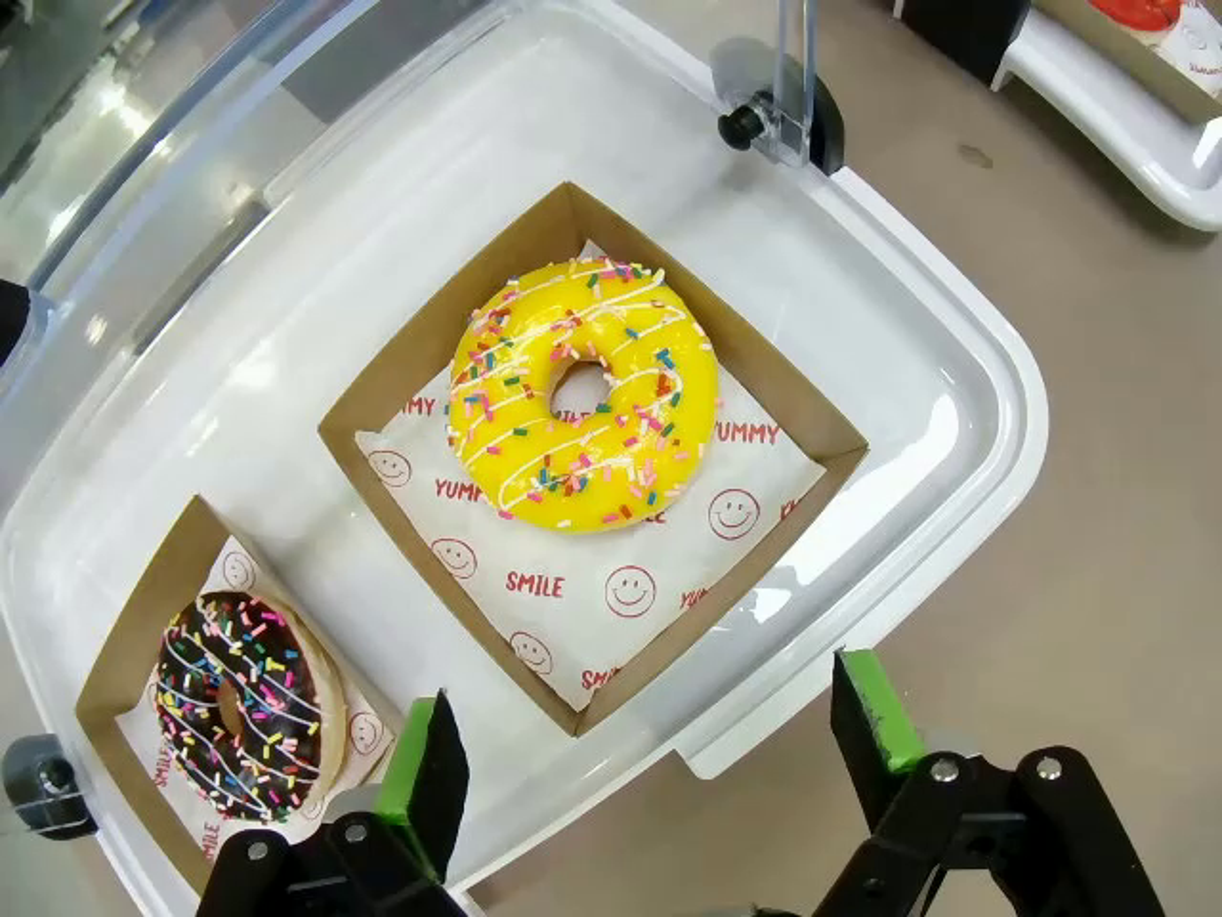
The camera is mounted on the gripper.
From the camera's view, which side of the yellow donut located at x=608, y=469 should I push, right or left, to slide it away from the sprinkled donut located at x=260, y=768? left
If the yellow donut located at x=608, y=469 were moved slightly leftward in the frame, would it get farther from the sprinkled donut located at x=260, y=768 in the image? no
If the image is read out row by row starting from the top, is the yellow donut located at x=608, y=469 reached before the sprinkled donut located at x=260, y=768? yes
